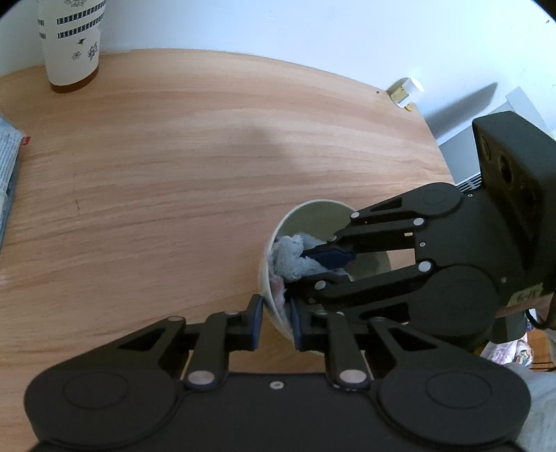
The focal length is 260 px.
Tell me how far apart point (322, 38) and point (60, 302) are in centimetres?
44.7

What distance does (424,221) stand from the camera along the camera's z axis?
0.145 meters

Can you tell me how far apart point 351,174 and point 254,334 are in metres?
0.262

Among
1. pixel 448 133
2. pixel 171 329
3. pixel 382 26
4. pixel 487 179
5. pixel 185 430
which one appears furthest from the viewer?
pixel 448 133

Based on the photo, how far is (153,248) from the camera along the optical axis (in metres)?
0.190

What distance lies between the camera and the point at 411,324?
3.87 inches

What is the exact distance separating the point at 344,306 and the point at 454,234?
0.077m

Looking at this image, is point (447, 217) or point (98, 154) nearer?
point (447, 217)

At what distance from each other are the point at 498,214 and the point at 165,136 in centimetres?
27.7

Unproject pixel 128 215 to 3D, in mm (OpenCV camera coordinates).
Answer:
(-120, -18, 187)

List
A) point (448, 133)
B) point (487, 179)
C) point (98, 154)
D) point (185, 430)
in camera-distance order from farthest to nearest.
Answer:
point (448, 133) > point (98, 154) > point (487, 179) > point (185, 430)

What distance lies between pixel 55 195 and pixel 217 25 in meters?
0.272

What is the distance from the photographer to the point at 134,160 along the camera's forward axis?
20.2 centimetres

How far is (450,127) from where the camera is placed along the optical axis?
599 mm

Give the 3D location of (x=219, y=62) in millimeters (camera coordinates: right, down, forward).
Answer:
(-74, -231, 282)

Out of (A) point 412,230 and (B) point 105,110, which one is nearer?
(A) point 412,230

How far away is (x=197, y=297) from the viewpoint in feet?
0.636

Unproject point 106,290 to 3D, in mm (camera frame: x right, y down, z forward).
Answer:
(-128, 40, 164)

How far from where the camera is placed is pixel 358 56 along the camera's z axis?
1.145ft

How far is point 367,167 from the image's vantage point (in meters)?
0.334

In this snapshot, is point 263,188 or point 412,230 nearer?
point 412,230

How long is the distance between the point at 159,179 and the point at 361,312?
0.624 feet

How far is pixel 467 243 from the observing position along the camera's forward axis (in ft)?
0.378
